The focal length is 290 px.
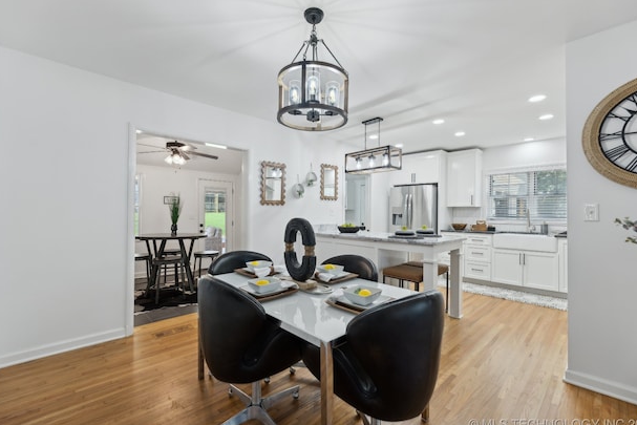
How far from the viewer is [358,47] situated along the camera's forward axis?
220 cm

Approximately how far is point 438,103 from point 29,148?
3811 millimetres

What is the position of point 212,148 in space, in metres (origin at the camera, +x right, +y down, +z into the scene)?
(-1.87, -1.13, 5.19)

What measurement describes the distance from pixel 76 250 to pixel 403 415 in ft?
9.47

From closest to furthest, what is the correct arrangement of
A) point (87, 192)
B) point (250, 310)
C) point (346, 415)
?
1. point (250, 310)
2. point (346, 415)
3. point (87, 192)

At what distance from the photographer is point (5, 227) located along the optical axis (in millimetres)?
2295

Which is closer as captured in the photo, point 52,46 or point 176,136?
point 52,46

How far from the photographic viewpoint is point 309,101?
1.58 metres

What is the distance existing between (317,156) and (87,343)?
11.5 feet

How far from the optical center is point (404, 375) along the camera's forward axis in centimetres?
109

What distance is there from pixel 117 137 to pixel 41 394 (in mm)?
2075

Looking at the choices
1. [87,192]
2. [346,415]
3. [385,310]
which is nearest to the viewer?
[385,310]

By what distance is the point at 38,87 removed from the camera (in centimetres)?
243

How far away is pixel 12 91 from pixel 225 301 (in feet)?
8.40

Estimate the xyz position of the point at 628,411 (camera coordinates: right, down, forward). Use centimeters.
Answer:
(184, 118, 170)

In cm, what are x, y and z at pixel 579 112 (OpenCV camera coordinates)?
(182, -69, 200)

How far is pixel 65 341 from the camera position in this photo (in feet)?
8.28

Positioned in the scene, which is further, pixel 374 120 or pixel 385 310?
pixel 374 120

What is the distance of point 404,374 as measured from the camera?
3.58ft

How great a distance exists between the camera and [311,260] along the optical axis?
5.77 feet

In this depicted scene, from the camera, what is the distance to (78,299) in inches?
102

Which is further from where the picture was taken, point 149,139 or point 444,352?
point 149,139

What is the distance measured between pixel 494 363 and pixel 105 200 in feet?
11.9
